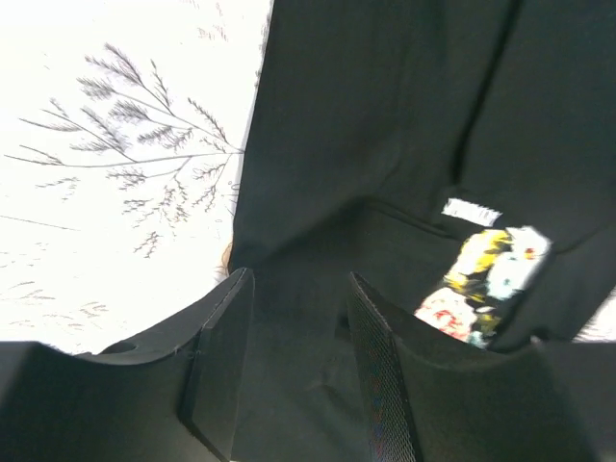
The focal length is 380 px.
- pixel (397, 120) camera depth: 0.202 m.
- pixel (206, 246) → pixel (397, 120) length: 0.124 m.
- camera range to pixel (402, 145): 0.208 m.
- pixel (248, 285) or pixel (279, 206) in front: Pixel (248, 285).
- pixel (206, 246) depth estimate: 0.210 m.
